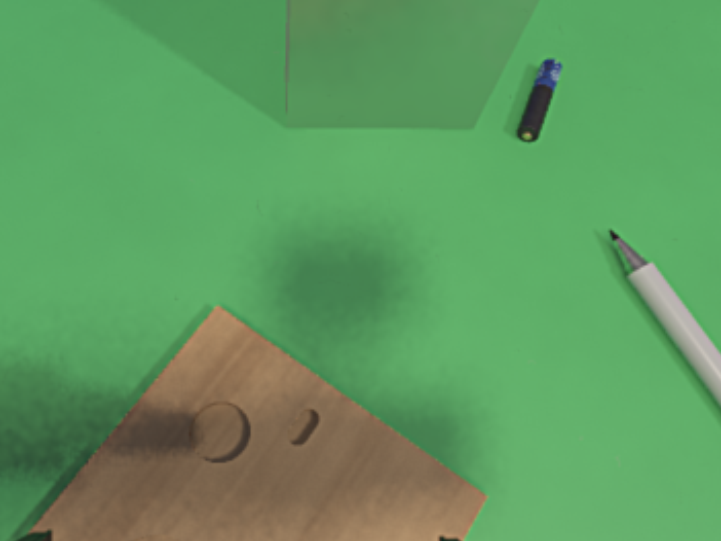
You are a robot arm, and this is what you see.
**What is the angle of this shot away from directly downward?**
25 degrees

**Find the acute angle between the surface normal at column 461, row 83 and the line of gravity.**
90 degrees

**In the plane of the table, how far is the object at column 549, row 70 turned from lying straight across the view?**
69 degrees

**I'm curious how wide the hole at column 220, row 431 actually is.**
2 cm

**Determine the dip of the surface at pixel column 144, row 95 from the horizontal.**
0 degrees

